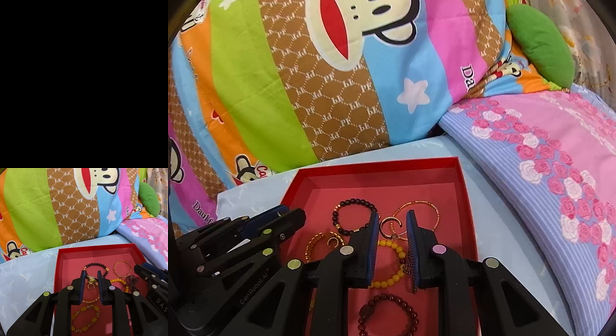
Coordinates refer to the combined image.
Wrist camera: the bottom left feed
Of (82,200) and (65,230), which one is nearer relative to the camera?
(82,200)

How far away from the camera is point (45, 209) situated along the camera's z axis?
185mm

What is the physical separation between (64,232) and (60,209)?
0.247ft

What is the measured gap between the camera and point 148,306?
39mm

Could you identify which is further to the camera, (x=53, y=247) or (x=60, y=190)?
(x=53, y=247)

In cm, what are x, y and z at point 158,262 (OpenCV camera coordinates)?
(25.4, 3.7, 18.2)

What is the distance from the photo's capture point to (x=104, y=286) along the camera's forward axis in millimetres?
79

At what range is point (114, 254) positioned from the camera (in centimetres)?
25.0

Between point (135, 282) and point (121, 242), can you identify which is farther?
point (121, 242)

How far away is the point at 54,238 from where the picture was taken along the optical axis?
24.7cm

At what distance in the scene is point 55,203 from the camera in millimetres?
185

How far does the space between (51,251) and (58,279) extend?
0.109 metres

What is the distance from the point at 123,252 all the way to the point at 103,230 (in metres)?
0.116

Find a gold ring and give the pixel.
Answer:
[91,279]

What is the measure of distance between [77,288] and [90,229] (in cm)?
21.8

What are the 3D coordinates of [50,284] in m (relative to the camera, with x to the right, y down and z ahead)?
(-0.095, 0.090, 0.192)

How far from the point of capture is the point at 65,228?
239mm

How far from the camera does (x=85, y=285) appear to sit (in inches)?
7.42

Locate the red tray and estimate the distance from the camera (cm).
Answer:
[57,266], 18.1 cm
